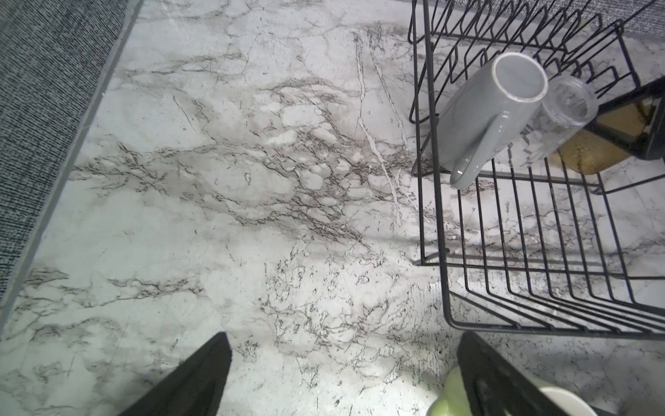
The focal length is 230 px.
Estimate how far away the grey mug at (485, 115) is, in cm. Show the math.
Real size ≈ 6.8 cm
Edge pixels: (458, 90), (511, 140)
Size in the image = sqrt((511 - 458)^2 + (140 - 90)^2) = 73 px
Distance = focal length * real size / size in the image = 230 * 6.8 / 73 = 21.4 cm
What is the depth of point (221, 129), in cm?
30.8
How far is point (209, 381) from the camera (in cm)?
8.0
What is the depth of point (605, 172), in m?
0.341
